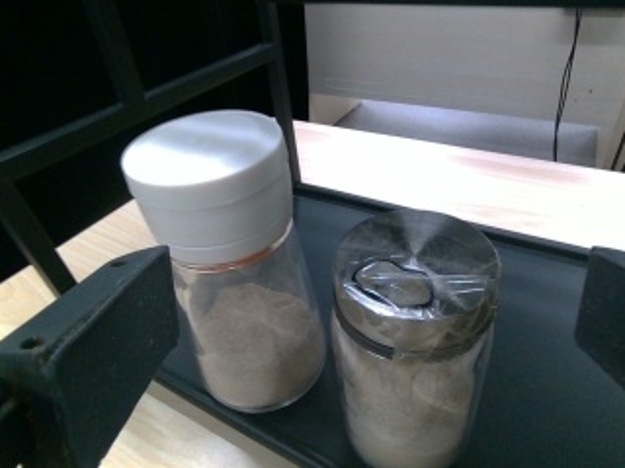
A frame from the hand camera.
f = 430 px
(1) What's the z-distance of the steel-capped shaker near (x=413, y=332) from the camera?
a) 3 inches
b) 4 inches
c) 6 inches
Solution: c
(2) What's the z-distance of the white-capped jar near (x=227, y=256) from the camera?
a) 7 inches
b) 25 inches
c) 14 inches
Solution: a
(3) What's the z-distance of the spot at pixel (x=372, y=170) from the camera?
a) 37 inches
b) 10 inches
c) 20 inches
d) 6 inches
Solution: c
(4) What's the z-distance of the spot at pixel (x=249, y=285) from the camera?
a) 13 inches
b) 5 inches
c) 3 inches
d) 8 inches
Solution: d
(5) What's the z-distance of the spot at pixel (x=518, y=188) from the camera?
a) 17 inches
b) 9 inches
Solution: a
(6) What's the z-distance of the spot at pixel (x=573, y=262) from the camera?
a) 22 inches
b) 39 inches
c) 69 inches
d) 13 inches
Solution: d
